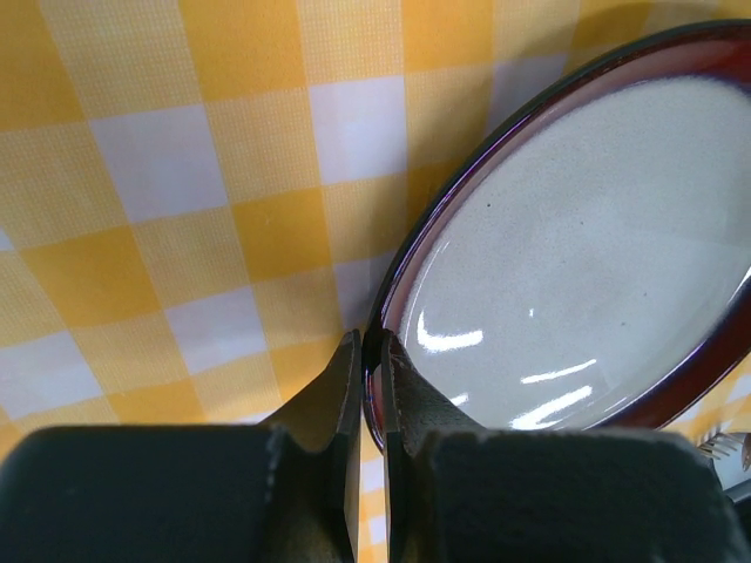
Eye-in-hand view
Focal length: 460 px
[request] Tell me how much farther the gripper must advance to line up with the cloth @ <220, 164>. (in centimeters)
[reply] About 1.4 cm along the axis.
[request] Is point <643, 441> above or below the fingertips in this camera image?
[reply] Point <643, 441> appears below the fingertips in the camera image.
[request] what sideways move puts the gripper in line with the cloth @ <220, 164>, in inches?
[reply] 1.5 in left.
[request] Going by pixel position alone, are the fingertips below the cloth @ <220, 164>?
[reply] Yes.
